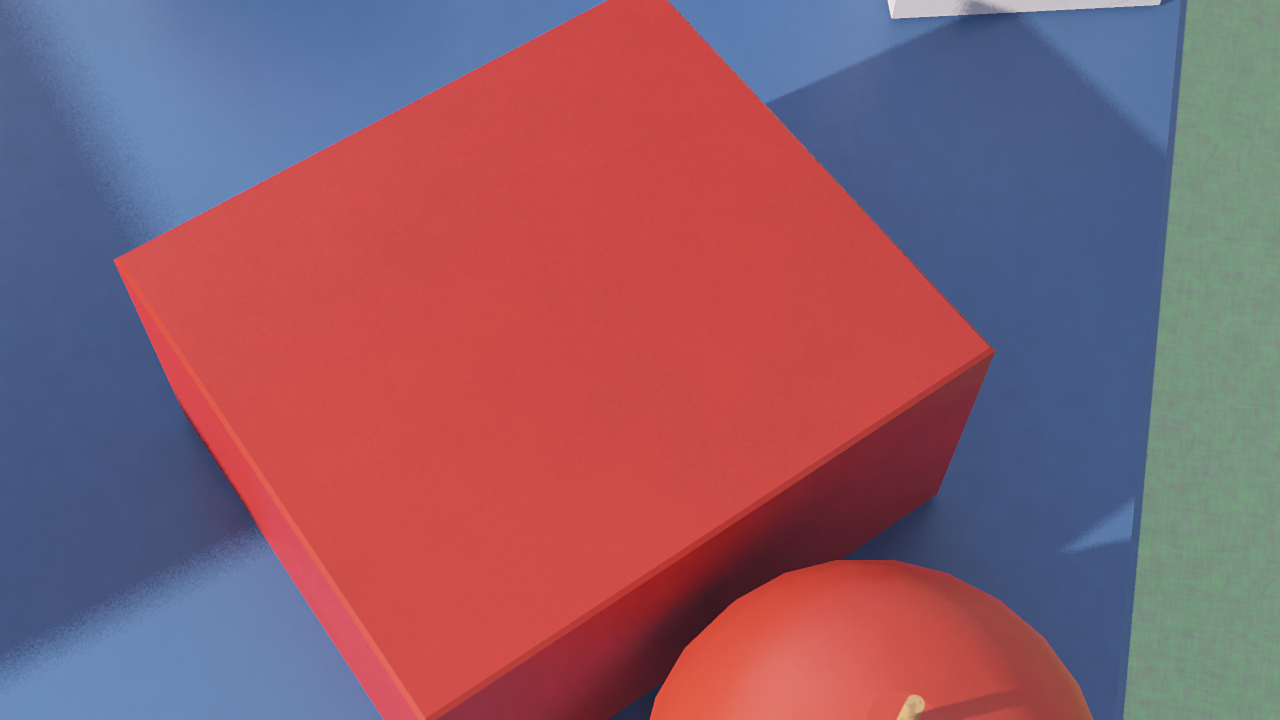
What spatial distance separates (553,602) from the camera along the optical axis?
252 mm

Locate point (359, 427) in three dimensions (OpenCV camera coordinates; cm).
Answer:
(-4.4, 1.1, 26.5)

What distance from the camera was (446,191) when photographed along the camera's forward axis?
288 millimetres

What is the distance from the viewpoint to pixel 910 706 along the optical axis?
0.224 metres

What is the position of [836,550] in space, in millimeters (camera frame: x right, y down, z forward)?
(36, 35, 309)

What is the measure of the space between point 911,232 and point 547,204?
0.099 metres

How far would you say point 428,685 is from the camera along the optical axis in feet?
0.803

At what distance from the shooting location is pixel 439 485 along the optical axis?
261mm

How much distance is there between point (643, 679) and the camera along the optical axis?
0.295 meters

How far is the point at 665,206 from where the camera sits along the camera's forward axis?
0.288m

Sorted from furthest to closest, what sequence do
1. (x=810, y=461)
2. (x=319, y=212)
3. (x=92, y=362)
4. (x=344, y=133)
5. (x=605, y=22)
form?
(x=344, y=133)
(x=92, y=362)
(x=605, y=22)
(x=319, y=212)
(x=810, y=461)

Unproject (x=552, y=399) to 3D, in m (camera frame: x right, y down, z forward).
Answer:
(-0.014, 0.006, 0.269)

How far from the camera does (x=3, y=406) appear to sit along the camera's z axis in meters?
0.330

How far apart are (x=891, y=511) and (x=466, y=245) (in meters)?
0.094

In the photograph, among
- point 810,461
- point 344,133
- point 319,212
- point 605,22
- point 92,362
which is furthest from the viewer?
point 344,133

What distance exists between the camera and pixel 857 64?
37.7 cm

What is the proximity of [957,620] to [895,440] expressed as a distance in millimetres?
41

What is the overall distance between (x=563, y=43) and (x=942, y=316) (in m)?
0.085

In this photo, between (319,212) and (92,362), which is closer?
(319,212)

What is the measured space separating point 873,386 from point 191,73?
0.182 meters

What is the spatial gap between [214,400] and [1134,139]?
20.9 centimetres

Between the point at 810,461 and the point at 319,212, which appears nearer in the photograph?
the point at 810,461

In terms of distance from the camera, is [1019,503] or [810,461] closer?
[810,461]
